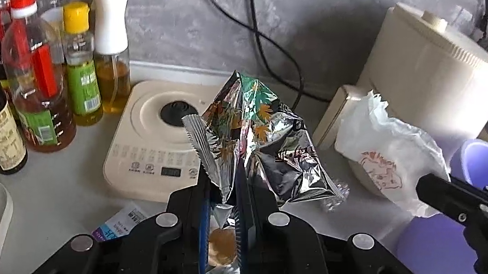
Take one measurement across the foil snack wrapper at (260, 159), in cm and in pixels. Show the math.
Real size ≈ 6.5 cm
Endpoints: (223, 86), (284, 204)
Apparent size = √((284 - 223)² + (204 - 86)²) = 133 px
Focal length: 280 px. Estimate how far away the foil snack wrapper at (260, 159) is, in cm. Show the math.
Depth = focal length · real size / apparent size = 280 · 6.5 / 133 = 13.7 cm
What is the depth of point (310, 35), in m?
0.441
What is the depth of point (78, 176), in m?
0.320
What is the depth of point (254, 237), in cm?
7.4
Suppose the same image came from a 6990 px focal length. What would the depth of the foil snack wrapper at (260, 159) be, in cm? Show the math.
Depth = focal length · real size / apparent size = 6990 · 6.5 / 133 = 341.6 cm
